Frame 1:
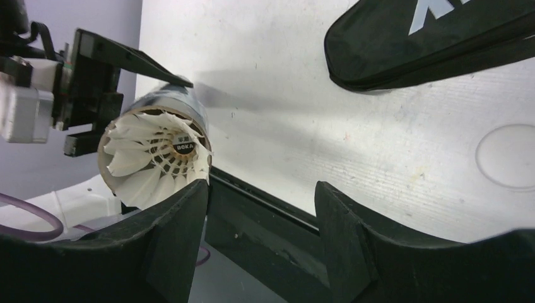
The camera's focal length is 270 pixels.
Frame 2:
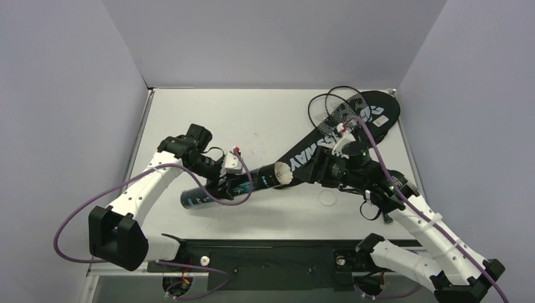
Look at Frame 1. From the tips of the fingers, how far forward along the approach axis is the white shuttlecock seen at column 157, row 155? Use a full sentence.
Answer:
The remaining forward travel before the fingers are even with the white shuttlecock seen at column 157, row 155 is 3 cm.
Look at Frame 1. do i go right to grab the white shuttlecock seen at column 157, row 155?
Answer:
no
